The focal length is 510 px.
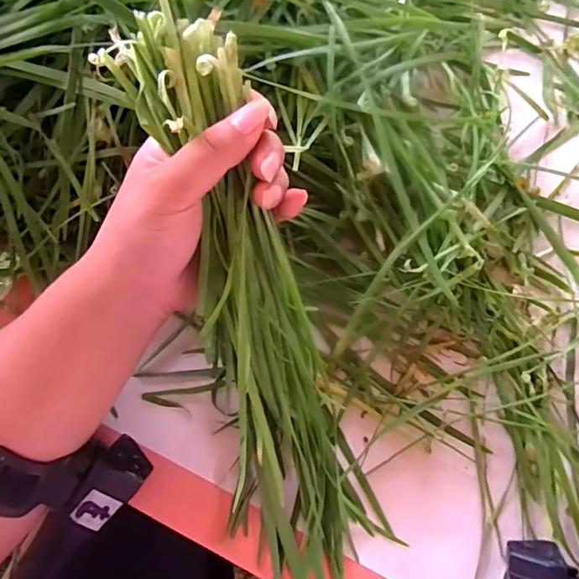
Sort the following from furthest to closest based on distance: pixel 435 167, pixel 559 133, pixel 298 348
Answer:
1. pixel 559 133
2. pixel 435 167
3. pixel 298 348

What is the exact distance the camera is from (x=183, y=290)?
28.0 centimetres

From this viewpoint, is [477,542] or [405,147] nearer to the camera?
[477,542]

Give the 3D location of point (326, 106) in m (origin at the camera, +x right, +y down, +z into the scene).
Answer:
(0.025, -0.127, 0.354)

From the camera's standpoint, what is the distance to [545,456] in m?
0.34

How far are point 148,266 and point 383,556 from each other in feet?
0.77

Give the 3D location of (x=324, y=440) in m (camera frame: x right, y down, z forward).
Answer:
(0.021, 0.094, 0.316)

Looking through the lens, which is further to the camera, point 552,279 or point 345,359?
point 552,279

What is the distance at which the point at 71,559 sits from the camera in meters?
0.53

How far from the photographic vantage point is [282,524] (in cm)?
32.2

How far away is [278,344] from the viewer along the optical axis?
290 mm

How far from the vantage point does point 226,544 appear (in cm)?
32.2

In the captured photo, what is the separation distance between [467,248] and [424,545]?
0.644ft

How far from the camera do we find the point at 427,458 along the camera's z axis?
1.138 ft

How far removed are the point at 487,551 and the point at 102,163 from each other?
34.9cm

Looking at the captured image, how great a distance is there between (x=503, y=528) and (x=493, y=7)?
0.46 meters

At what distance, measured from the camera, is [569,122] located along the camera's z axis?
0.45m

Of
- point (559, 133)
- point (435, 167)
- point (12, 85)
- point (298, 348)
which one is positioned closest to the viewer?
point (298, 348)

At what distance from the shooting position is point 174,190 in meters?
0.24

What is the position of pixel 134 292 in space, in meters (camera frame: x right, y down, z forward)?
(-0.081, 0.002, 0.265)

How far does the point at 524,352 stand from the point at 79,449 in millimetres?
298
